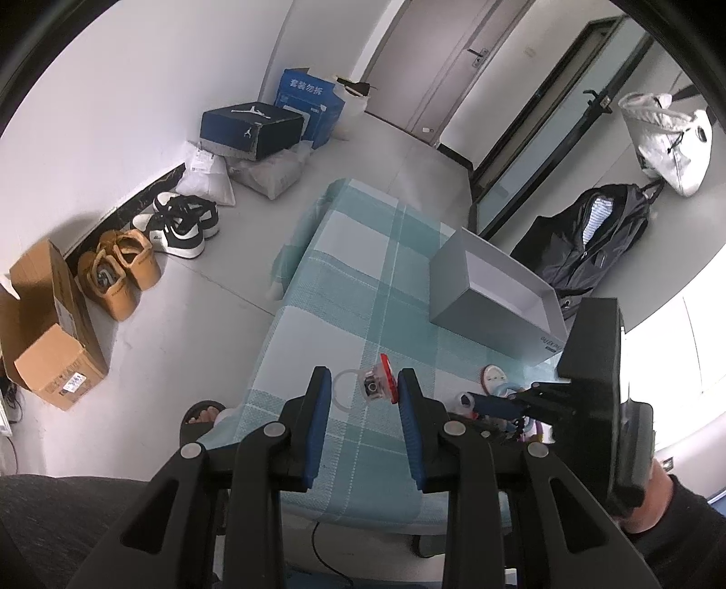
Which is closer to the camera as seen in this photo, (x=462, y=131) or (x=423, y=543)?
(x=423, y=543)

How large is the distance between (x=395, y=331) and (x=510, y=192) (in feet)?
4.052

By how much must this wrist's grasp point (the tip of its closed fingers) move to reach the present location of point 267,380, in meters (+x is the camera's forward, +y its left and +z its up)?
(0.054, 0.067, -0.016)

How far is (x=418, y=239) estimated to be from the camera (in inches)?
13.96

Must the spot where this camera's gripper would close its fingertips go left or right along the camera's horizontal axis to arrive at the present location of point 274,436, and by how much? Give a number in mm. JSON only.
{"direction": "left", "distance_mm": 27}

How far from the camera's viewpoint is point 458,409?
23.7cm

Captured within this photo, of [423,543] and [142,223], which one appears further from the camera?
[142,223]

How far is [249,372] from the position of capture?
59.3 centimetres

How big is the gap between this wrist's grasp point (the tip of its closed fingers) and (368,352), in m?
0.103

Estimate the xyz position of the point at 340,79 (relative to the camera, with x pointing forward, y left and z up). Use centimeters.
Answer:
(112.9, 12.0, 123.5)

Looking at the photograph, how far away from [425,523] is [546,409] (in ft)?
0.428

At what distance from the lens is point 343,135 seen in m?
1.401

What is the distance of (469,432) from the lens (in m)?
0.075

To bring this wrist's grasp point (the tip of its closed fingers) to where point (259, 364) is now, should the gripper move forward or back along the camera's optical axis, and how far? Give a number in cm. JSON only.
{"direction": "forward", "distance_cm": 6.0}

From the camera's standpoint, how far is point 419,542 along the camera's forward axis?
0.486 meters

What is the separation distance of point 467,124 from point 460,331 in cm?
239.0

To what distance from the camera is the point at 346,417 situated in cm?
19.5

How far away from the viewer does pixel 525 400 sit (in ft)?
0.641

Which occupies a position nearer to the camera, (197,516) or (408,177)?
(197,516)

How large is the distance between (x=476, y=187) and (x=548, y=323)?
1836mm

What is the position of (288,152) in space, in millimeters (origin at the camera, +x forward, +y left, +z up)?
(919, 281, 596)

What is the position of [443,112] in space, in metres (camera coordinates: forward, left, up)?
(1.878, -0.684, 1.677)

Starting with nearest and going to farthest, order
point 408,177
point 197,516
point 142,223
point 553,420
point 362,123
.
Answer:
point 197,516 < point 553,420 < point 142,223 < point 408,177 < point 362,123

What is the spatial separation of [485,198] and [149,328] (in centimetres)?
167.3

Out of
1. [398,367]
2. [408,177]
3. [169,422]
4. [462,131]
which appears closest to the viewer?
[398,367]

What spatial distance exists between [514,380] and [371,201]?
0.293 meters

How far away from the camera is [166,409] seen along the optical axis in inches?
18.21
